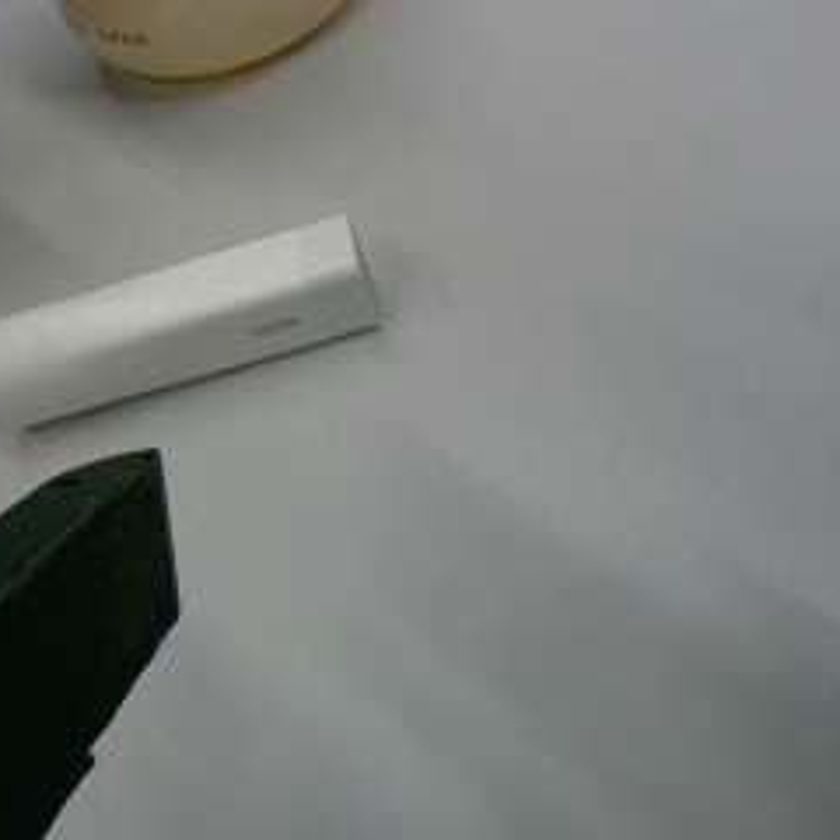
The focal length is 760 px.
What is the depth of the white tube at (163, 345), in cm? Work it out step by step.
Real span ≈ 2.4 cm
Opposite edges: (144, 276), (175, 384)
Span in pixels = √((175 - 144)² + (384 - 276)²) = 112 px
Depth = focal length × real span / span in pixels = 760 × 2.4 / 112 = 16.3 cm
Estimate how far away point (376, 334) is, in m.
0.170
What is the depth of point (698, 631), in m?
0.124
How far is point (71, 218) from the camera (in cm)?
21.4
